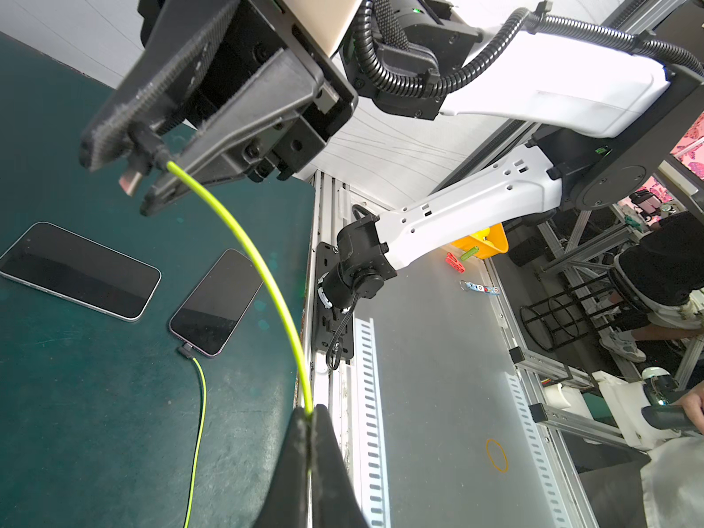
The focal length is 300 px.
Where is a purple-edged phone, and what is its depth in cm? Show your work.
Pixel: (207, 318)
Opposite edges: (197, 286), (240, 318)
Size in the image = sqrt((240 - 197)**2 + (318 - 286)**2) = 54 px
True size ~ 7.1 cm
Distance = focal length * true size / size in the image = 300 * 7.1 / 54 = 39.4 cm
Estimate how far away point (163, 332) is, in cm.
35.7
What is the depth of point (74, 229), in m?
0.371
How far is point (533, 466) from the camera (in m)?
0.517
